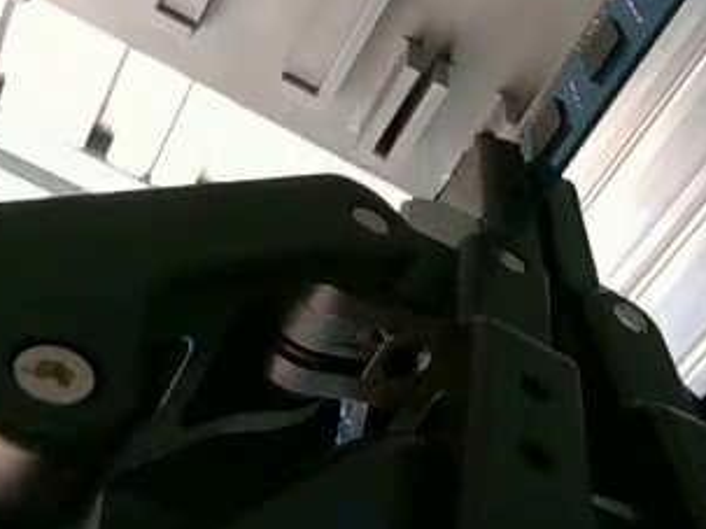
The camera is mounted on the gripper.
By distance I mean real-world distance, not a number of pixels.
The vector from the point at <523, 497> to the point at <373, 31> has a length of 23.6 cm.
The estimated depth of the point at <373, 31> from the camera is 29.6 cm.
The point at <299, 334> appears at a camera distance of 11.4 cm.
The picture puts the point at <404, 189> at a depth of 32.5 cm.
